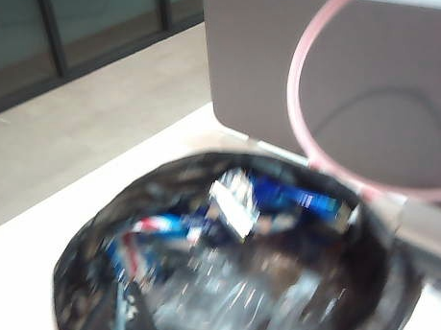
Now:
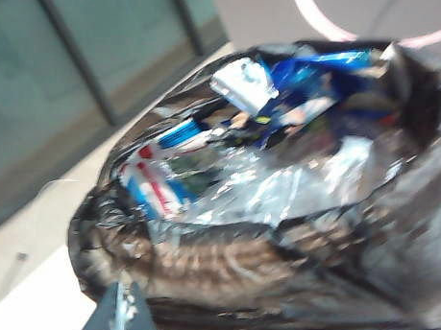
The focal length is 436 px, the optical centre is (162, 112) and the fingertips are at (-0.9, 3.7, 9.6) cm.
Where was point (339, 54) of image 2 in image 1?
[315, 195]
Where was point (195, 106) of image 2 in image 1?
[184, 191]
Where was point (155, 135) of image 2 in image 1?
[144, 212]
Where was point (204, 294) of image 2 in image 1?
out of view
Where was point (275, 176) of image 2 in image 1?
[239, 291]
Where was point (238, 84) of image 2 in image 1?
[233, 206]
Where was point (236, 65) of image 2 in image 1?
[232, 177]
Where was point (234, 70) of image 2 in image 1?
[231, 185]
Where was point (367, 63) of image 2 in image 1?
[335, 216]
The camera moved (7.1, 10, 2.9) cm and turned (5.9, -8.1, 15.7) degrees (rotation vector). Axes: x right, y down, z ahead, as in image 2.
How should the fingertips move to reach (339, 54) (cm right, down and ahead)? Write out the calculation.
Match in image 1: (315, 195)
Lens distortion: small
With the camera's turn undone = (315, 195) rotated by (-5.9, 8.1, -15.7) degrees = (417, 191)
Disparity in y = 191 − 54 = 137 px
Pixels from centre = 191 − 112 = 79 px
Depth = (focal length × move down − pixels from centre × move ahead) ÷ disparity = (436 × 10 − 79 × 2.9) ÷ 137 = (4360 − 229.1) ÷ 137 = 4130.9 ÷ 137 = 30.2 cm
Right of the camera = (x − centre x) × depth ÷ focal length = (339 − 162) × 30.2 ÷ 436 = 12.3 cm
Down from the camera = (y − centre y) × depth ÷ focal length = (54 − 112) × 30.2 ÷ 436 = -4.0 cm
From the fingertips = (right, down, depth) − fingertips = (12.3, -4.0, 30.2) − (-0.9, 3.7, 9.6) = (13.2, -7.7, 20.6) cm
Would the fingertips close on that exact spot? no
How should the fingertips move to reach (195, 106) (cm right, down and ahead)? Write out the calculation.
Match in image 1: (184, 191)
Lens distortion: small
With the camera's turn undone = (184, 191) rotated by (-5.9, 8.1, -15.7) degrees = (275, 222)
Disparity in y = 222 − 106 = 116 px
Pixels from centre = 222 − 112 = 110 px
Depth = (focal length × move down − pixels from centre × move ahead) ÷ disparity = (436 × 10 − 110 × 2.9) ÷ 116 = (4360 − 319) ÷ 116 = 4041 ÷ 116 = 34.8 cm
Right of the camera = (x − centre x) × depth ÷ focal length = (195 − 162) × 34.8 ÷ 436 = 2.6 cm
Down from the camera = (y − centre y) × depth ÷ focal length = (106 − 112) × 34.8 ÷ 436 = -0.5 cm
From the fingertips = (right, down, depth) − fingertips = (2.6, -0.5, 34.8) − (-0.9, 3.7, 9.6) = (3.5, -4.2, 25.2) cm
Would the fingertips close on that exact spot? no
